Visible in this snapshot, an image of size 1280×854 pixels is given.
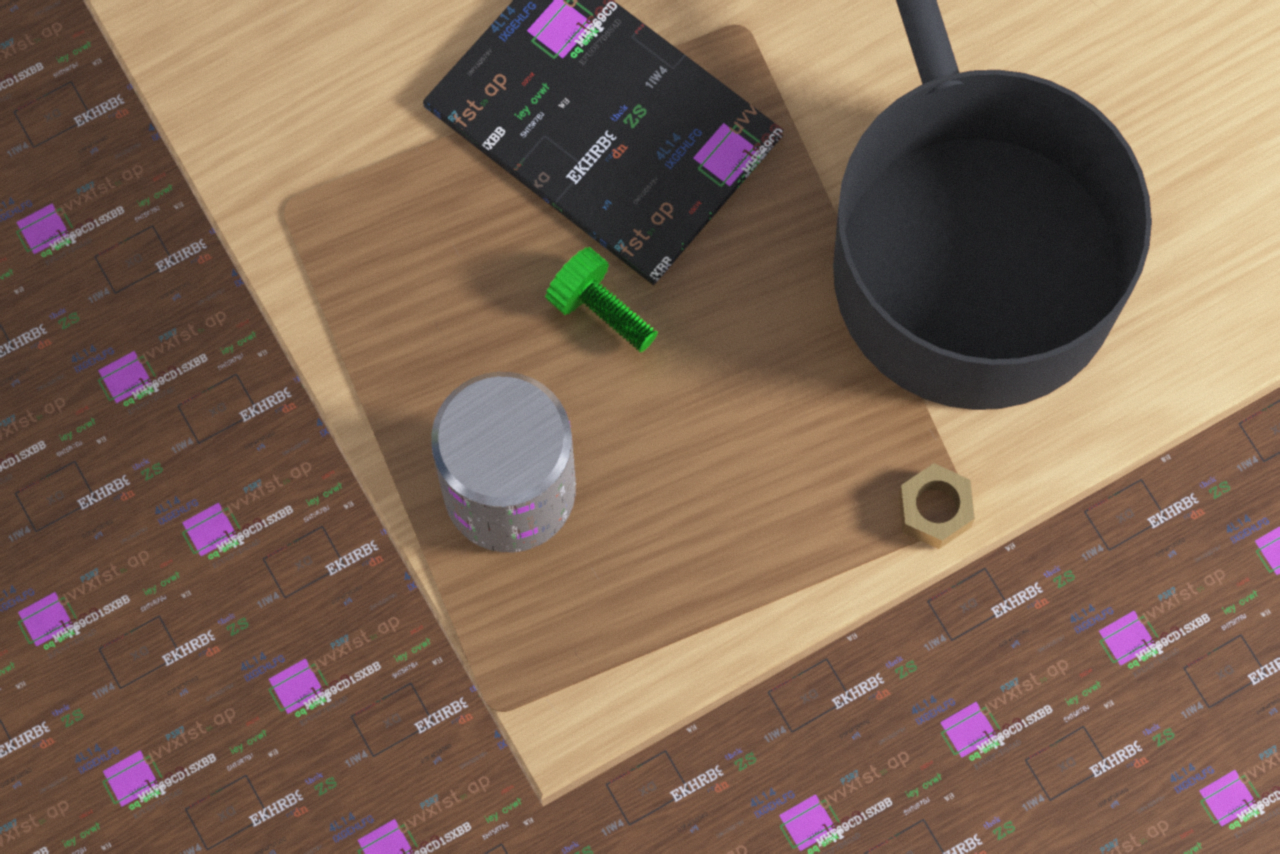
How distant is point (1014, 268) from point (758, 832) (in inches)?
34.02

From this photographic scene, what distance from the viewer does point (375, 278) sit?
5.913 feet

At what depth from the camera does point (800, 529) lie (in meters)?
1.761

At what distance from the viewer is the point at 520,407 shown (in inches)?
65.59

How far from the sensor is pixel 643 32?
72.17 inches

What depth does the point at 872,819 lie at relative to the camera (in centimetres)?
254.9

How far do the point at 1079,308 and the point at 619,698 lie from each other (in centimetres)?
34.3

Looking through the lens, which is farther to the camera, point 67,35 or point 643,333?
point 67,35

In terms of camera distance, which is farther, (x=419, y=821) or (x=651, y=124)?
(x=419, y=821)

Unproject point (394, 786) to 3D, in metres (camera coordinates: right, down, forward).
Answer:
(-0.199, 0.291, 2.557)

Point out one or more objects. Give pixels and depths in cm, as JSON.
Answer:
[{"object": "pot", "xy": [986, 230], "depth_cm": 180.5}, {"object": "nut", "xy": [944, 484], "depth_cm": 175.3}]

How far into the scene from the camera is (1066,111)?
1.750m

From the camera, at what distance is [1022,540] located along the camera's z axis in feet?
8.571

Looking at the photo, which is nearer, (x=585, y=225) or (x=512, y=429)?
(x=512, y=429)

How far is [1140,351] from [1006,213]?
110mm

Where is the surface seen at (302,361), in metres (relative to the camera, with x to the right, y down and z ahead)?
(-0.191, -0.037, 1.791)

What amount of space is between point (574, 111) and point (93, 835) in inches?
38.43

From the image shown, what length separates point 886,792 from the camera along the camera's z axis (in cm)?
255.5
